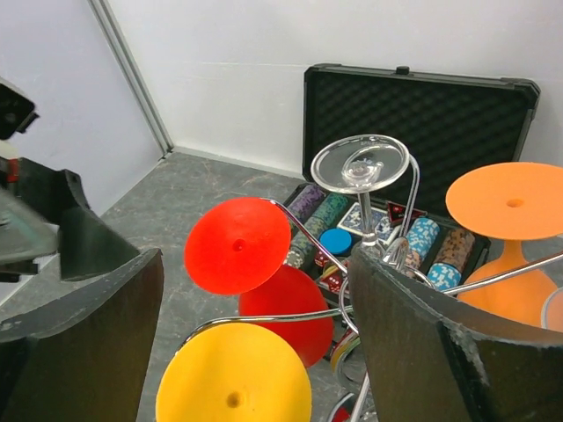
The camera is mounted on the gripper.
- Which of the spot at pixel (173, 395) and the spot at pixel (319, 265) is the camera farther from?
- the spot at pixel (319, 265)
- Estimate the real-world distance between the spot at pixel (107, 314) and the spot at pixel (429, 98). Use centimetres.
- around 54.7 centimeters
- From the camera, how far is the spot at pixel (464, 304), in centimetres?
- around 9.4 centimeters
